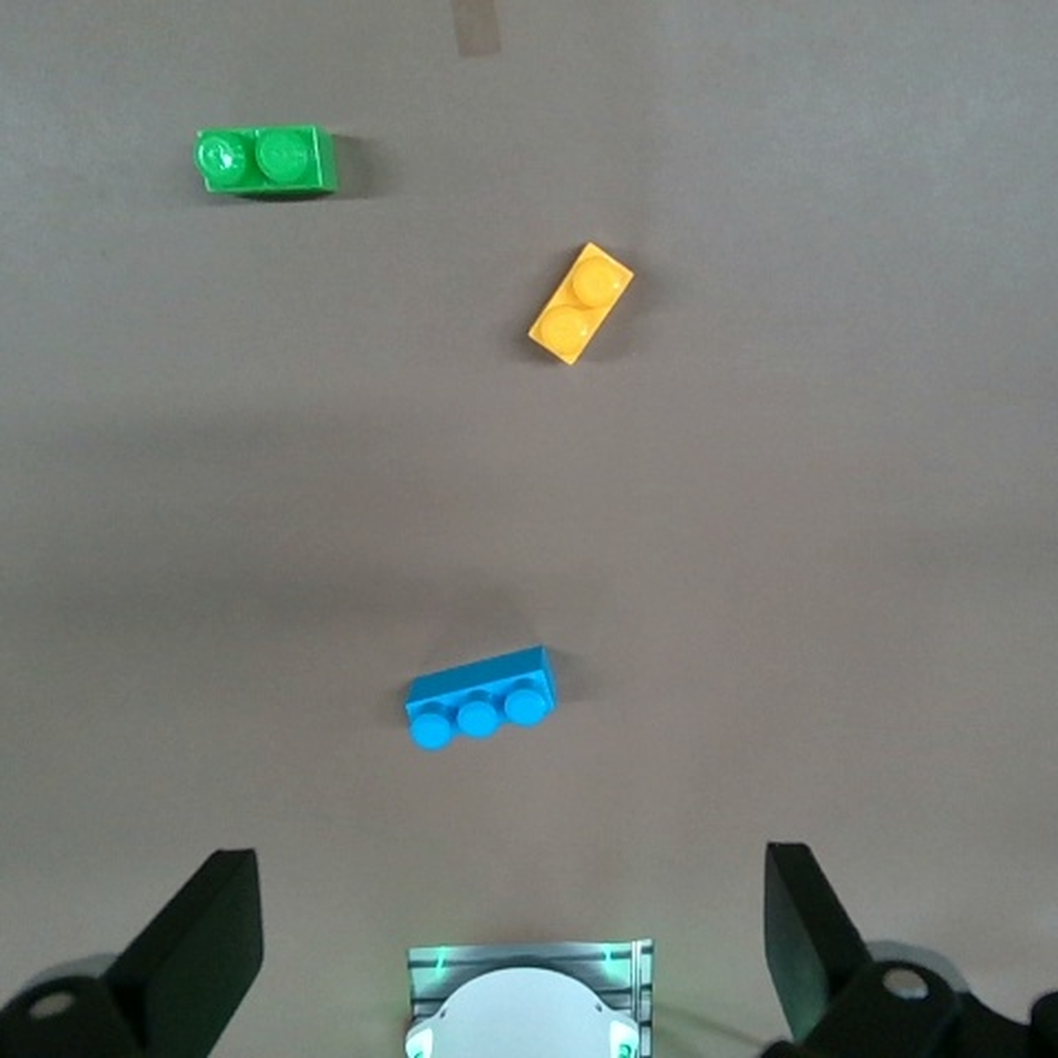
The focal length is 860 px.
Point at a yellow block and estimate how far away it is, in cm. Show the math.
Location: (596, 281)
Opposite edges: (549, 351), (610, 259)
Span in the image = sqrt((610 - 549)^2 + (351 - 259)^2) = 110 px
Real span ≈ 6.0 cm
Distance = focal length * real span / span in the image = 860 * 6.0 / 110 = 46.9 cm
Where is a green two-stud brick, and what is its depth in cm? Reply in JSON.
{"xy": [272, 159], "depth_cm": 44.2}
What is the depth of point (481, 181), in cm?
49.4
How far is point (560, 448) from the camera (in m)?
0.55
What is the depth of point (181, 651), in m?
0.58
